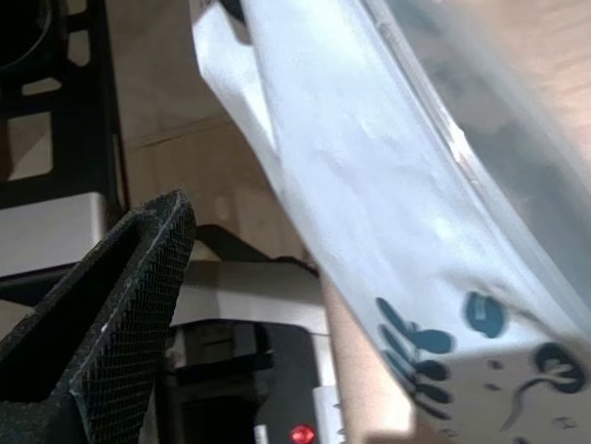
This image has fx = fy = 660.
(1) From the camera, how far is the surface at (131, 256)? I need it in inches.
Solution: ~4 in
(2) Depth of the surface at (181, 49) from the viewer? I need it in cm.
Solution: ~129 cm
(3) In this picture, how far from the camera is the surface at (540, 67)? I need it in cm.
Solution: ~31 cm
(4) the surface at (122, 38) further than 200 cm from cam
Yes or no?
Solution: no
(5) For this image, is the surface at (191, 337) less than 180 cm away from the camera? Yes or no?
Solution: yes
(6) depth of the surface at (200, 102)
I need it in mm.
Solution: ~1242 mm
